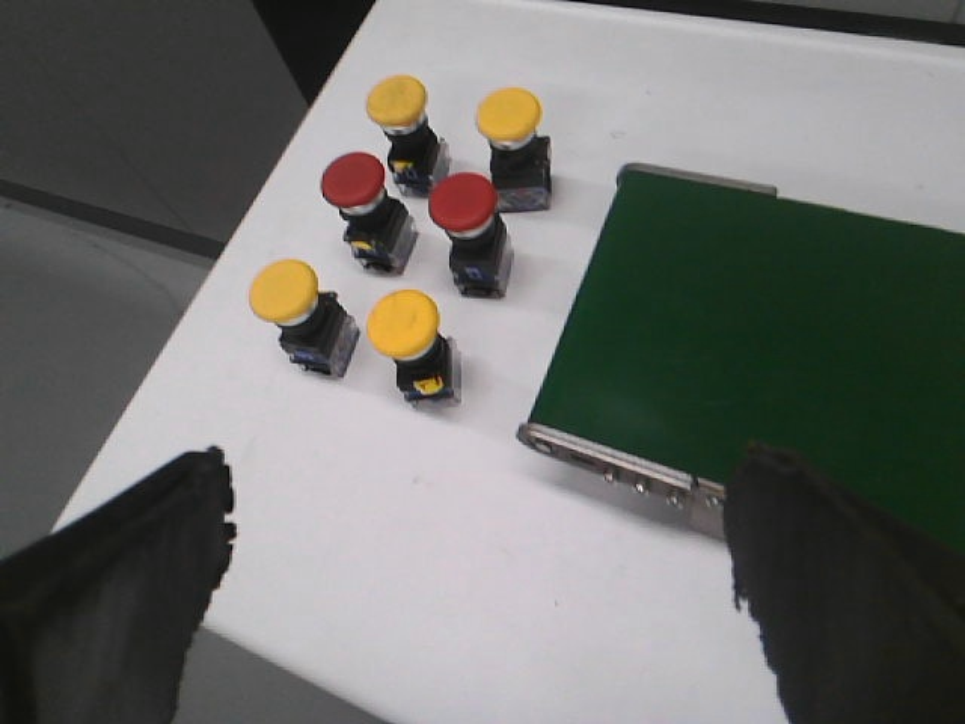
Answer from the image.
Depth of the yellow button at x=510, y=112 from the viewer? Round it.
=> 42 cm.
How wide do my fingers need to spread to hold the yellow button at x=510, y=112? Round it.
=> 4 cm.
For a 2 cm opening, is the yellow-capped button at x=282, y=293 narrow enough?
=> Nope.
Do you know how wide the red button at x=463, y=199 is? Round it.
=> 4 cm.
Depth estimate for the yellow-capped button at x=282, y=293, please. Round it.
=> 39 cm.
